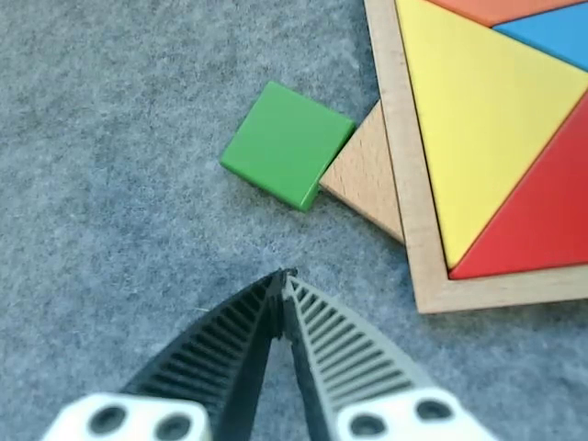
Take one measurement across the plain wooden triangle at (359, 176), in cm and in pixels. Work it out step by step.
Actual size ~ 2.4 cm
Edge pixels: (320, 183), (391, 171)
Size in the image = sqrt((391 - 320)**2 + (183 - 171)**2) = 72 px
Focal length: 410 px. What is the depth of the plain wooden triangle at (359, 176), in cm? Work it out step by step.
Distance = focal length * actual size / size in the image = 410 * 2.4 / 72 = 13.7 cm
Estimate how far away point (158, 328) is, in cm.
15.7
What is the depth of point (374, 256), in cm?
14.2
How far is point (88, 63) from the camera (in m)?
0.190
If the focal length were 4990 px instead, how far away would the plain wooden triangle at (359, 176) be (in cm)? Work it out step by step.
Distance = focal length * actual size / size in the image = 4990 * 2.4 / 72 = 166.3 cm
